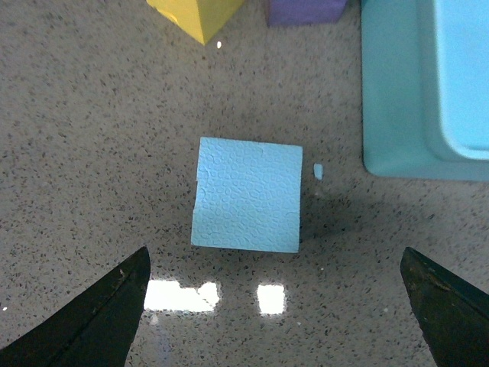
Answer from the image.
[request] Is the teal bin @ x=425, y=47 left of the robot's gripper in this frame? True or false?
[reply] False.
[request] Someone wants to drag the yellow block @ x=201, y=18 to the teal bin @ x=425, y=47. Do they drag it right or left in the picture?
[reply] Right.
[request] Would carrying the teal bin @ x=425, y=47 to the yellow block @ x=201, y=18 move it farther from the camera or closer to the camera?
[reply] Farther.
